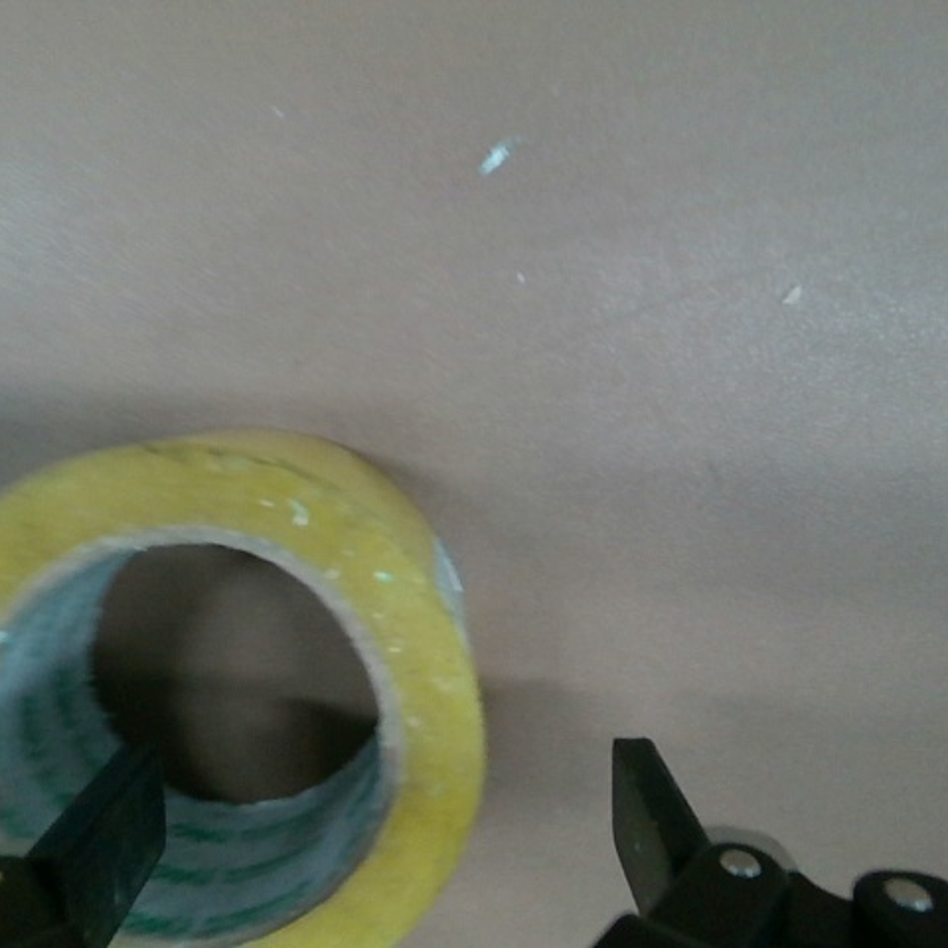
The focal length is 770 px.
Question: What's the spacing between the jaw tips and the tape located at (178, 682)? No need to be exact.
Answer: Around 5 cm

